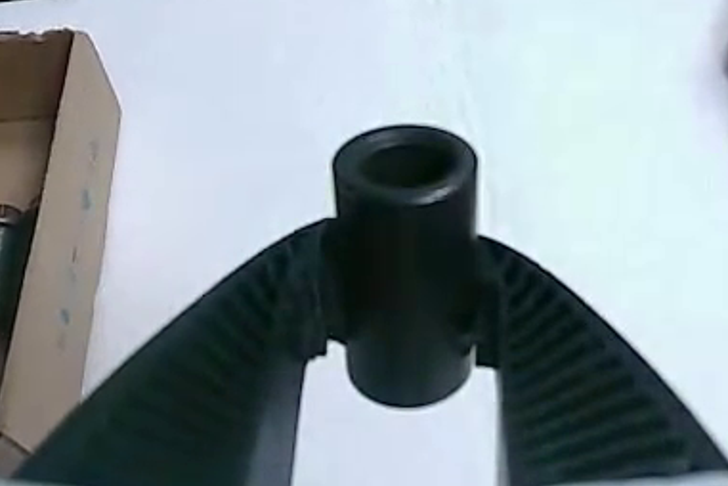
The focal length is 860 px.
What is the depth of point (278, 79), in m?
0.374
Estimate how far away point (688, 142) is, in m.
0.349
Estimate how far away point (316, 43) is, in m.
0.386
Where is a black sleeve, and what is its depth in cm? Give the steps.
Pixel: (402, 263)
Endpoints: (330, 270), (479, 262)
Apparent size = √((479 - 330)² + (270 - 262)²) = 149 px
Physical size ≈ 2.2 cm
Distance = focal length · physical size / apparent size = 860 · 2.2 / 149 = 12.7 cm
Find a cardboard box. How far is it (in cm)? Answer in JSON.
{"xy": [75, 165], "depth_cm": 31.0}
